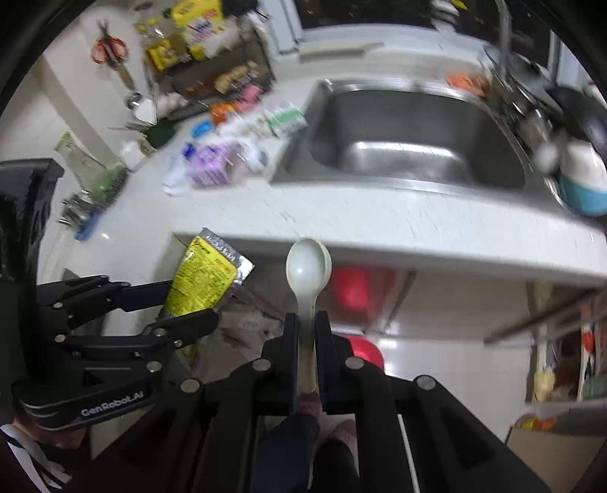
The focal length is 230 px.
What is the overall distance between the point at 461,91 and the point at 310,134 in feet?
1.417

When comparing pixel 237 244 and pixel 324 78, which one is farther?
pixel 324 78

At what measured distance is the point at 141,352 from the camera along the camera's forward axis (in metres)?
0.095

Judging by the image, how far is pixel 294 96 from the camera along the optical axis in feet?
1.549

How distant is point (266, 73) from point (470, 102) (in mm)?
555

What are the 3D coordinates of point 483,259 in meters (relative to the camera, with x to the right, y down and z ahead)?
(0.230, 0.002, 0.234)

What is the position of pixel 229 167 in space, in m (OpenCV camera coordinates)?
(-0.123, -0.148, 0.343)

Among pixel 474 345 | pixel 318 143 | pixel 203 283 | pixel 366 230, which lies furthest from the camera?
pixel 474 345

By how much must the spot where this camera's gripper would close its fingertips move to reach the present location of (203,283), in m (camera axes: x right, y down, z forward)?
(-0.087, -0.016, 0.052)

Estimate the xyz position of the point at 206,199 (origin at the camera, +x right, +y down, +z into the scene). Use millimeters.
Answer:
(-175, -104, 376)

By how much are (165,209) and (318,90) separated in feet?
1.470

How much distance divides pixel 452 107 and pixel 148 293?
0.685 m

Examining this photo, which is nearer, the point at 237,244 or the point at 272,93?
the point at 237,244

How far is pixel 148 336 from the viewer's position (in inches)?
4.14

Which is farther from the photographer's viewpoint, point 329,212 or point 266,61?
point 266,61

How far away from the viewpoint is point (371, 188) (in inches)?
11.96

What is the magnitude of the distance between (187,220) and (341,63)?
57.5 cm

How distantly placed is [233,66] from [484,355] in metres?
1.459

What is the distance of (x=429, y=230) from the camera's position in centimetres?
26.1

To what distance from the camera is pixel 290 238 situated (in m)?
0.302

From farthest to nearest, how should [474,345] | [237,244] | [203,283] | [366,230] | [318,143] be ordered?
[474,345], [318,143], [237,244], [366,230], [203,283]

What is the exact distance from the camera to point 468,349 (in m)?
0.794

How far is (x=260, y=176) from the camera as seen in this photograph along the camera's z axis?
0.364 meters

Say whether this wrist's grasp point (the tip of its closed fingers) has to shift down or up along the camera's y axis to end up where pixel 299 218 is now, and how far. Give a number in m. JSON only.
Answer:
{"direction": "up", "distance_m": 0.090}

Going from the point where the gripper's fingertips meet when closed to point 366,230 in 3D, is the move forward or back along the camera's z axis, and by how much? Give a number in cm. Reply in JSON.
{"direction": "forward", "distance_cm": 15.2}

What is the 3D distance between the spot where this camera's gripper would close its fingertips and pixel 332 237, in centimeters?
17.4

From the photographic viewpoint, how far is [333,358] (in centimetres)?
8.4
